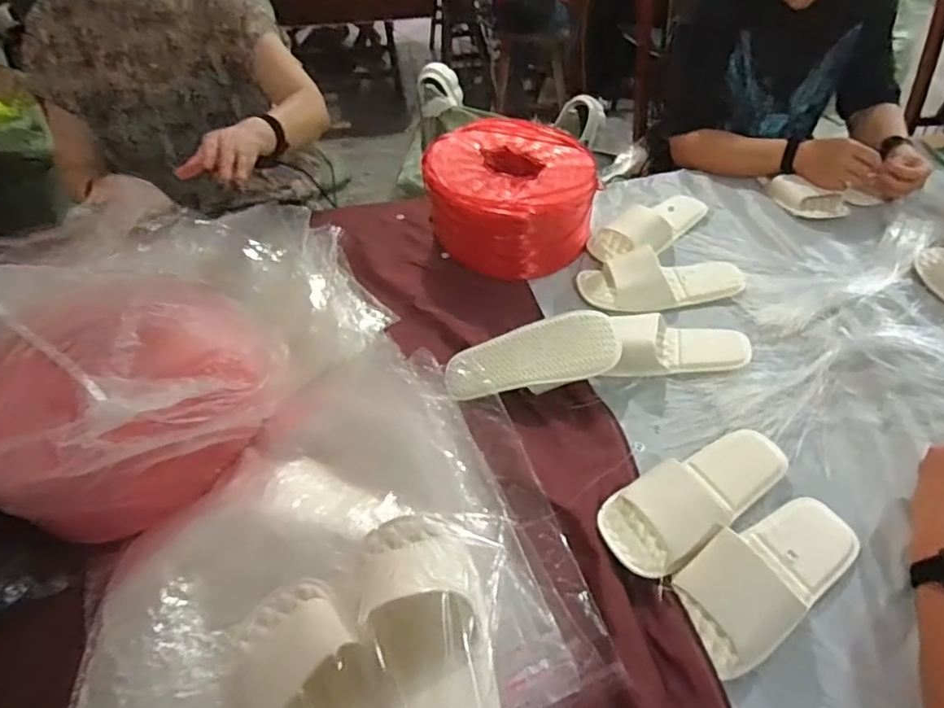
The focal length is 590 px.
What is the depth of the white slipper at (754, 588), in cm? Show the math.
Edge pixels: (699, 638), (831, 509)
Real size parallel to the image plane ≈ 17.5 cm
Apparent size = √((831 - 699)² + (638 - 509)²) = 185 px
Distance = focal length · real size / apparent size = 590 · 17.5 / 185 = 55.8 cm
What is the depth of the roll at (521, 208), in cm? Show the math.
Edge pixels: (424, 185), (599, 185)
Real size parallel to the image plane ≈ 29.3 cm
Apparent size = 599 - 424 = 175 px
Distance = focal length · real size / apparent size = 590 · 29.3 / 175 = 98.8 cm
